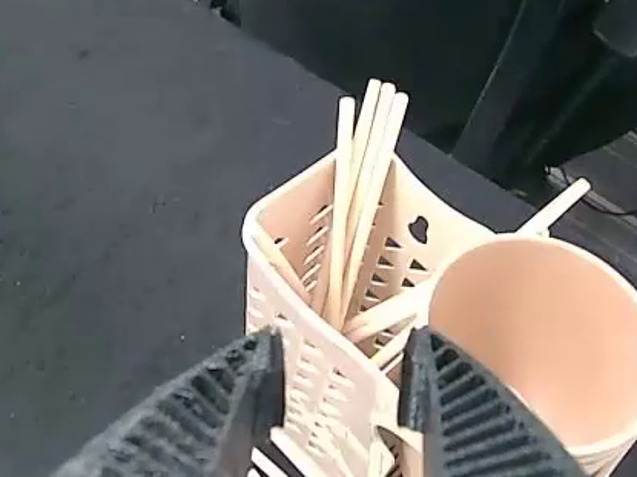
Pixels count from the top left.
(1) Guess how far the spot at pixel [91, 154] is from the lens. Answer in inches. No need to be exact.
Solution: About 17 in from the camera.
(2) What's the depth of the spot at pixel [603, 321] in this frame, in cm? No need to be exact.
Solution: Somewhere near 23 cm.
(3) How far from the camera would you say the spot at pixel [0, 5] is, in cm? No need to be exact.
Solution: The spot at pixel [0, 5] sits about 50 cm away.
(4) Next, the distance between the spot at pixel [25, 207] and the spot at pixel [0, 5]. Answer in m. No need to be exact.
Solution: 0.17 m
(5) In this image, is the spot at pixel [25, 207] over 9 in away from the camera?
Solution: yes
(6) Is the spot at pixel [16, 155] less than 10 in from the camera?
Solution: no
